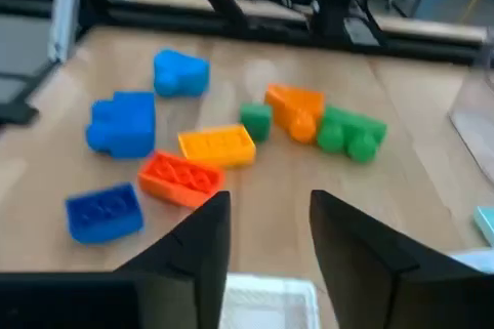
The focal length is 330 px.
Along the tool's pointing axis, how far past the tip is the box at column 260, row 296? Around 0.06 m forward.
